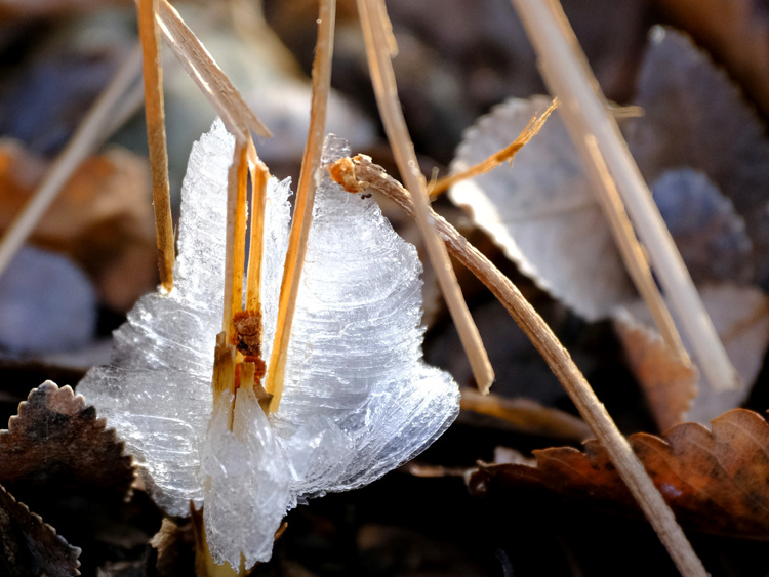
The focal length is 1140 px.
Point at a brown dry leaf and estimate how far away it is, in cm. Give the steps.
Location: (543, 209)
Edges: (485, 117), (608, 312)
Apparent size = √((608 - 485)² + (312 - 117)²) = 231 px
True size ≈ 3.8 cm
Depth = focal length · true size / apparent size = 1140 · 3.8 / 231 = 18.8 cm
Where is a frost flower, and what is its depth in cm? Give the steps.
Location: (324, 365)
Edges: (207, 544), (346, 148)
Apparent size = √((346 - 207)² + (544 - 148)²) = 420 px
True size ≈ 5.1 cm
Depth = focal length · true size / apparent size = 1140 · 5.1 / 420 = 13.8 cm
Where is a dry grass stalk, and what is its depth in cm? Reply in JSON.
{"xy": [566, 380], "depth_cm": 13.3}
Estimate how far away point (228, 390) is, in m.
0.130
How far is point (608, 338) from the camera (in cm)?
18.9
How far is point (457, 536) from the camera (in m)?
0.161
